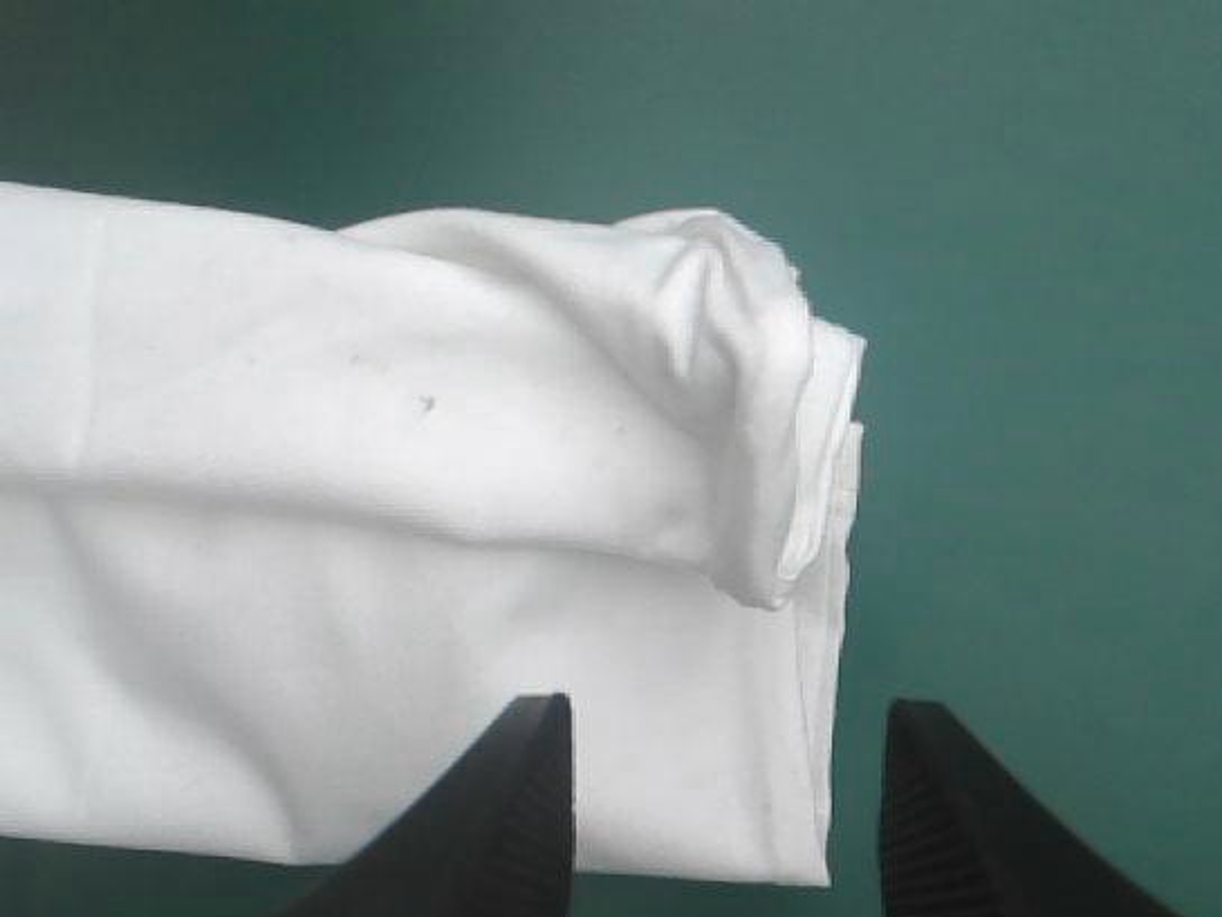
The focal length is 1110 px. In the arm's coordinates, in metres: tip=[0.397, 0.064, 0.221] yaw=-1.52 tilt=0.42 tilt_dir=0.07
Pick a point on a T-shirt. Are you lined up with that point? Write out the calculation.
T-shirt: pixel (339, 563)
Spot straight below the gripper: (724, 660)
Offset right in the picture ≈ -0.079 m
Offset up in the picture ≈ 0.021 m
Picture right, in the arm's axes = (cos(yaw), sin(yaw)) = (cos(-1.52), sin(-1.52)) = (0.051, -0.999)
Picture up, in the arm's axes = (-sin(yaw), cos(yaw)) = (0.999, 0.051)
Move = offset right × picture right + offset up × picture up = -0.079 × (0.051, -0.999) + 0.021 × (0.999, 0.051) = (0.017, 0.080) m
Goal = tip + move = (0.397, 0.064) + (0.017, 0.080) = (0.414, 0.144) m
Length of the move = √(0.017² + 0.080²) = 0.082 m
Lined up (within 0.02 m)? 0.082 ≥ 0.02, so no
